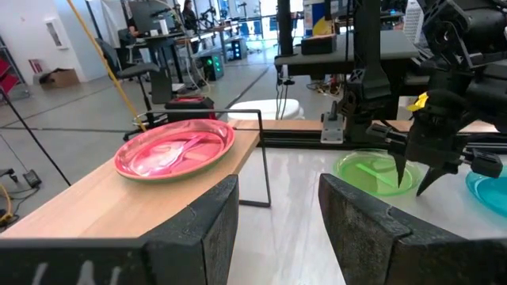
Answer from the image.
Aligning the TCP with the pink divided plate located at (176, 149) requires a shift to the left.
The forward distance from the fingertips along the gripper's axis to the pink divided plate located at (176, 149) is 0.228 m.
